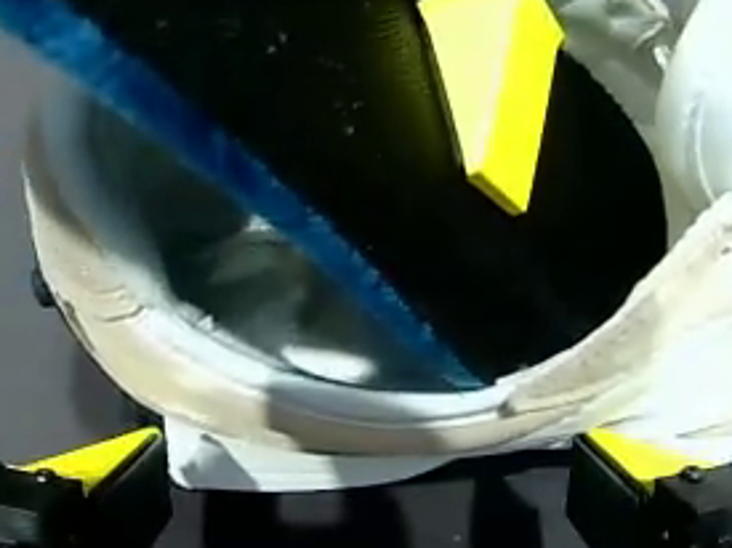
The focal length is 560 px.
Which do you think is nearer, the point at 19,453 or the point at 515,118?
the point at 515,118

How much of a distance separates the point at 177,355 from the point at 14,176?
0.178m

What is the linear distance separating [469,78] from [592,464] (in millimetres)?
79

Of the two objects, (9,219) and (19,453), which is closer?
(19,453)

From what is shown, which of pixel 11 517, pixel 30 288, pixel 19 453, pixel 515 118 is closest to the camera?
pixel 11 517

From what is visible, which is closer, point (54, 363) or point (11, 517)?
point (11, 517)

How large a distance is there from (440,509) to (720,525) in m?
0.107

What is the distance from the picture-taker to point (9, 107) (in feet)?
0.736

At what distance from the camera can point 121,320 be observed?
8.9cm

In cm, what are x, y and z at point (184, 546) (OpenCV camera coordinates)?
(-5.7, 8.7, 15.7)

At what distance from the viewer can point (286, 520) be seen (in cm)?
16.1

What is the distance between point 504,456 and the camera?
0.555 ft

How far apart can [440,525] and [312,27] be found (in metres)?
0.148

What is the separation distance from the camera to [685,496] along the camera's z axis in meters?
0.073

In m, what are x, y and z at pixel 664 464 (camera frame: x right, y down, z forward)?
(0.055, 0.036, 0.091)

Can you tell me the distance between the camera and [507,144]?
84 mm

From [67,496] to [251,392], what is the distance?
36mm

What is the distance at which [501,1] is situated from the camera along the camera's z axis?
8.5 centimetres

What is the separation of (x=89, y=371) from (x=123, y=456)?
0.314ft

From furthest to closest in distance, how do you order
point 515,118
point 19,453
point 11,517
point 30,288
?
point 30,288, point 19,453, point 515,118, point 11,517

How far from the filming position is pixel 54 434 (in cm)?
16.9

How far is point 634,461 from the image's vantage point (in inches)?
3.74

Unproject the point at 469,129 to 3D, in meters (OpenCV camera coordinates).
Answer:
(0.016, -0.022, 0.082)
